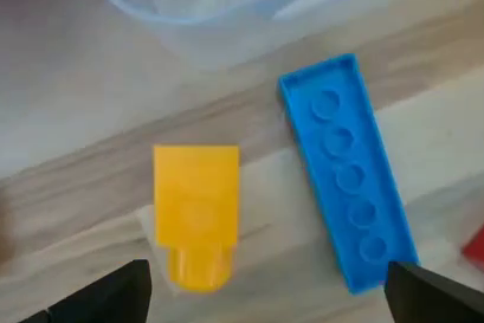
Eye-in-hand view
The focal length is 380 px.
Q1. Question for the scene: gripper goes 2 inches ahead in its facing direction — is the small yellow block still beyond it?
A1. no

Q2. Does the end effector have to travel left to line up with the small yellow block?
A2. yes

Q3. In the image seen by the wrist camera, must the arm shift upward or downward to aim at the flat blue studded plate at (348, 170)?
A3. up

